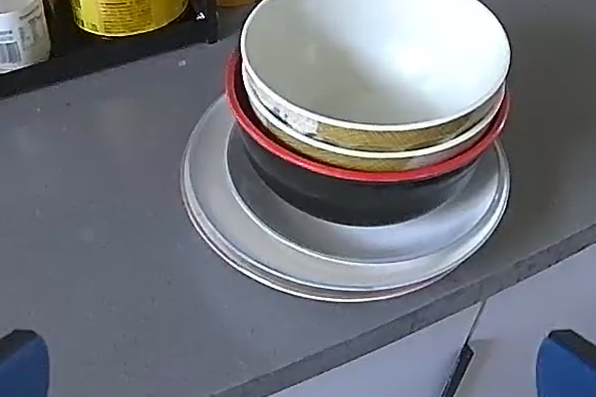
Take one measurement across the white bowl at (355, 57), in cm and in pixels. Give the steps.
True span ≈ 15.3 cm
Edge pixels: (242, 59), (509, 59)
Apparent span = 509 − 242 = 267 px
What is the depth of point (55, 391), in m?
0.398
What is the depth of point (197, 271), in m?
0.463
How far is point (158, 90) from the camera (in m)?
0.583
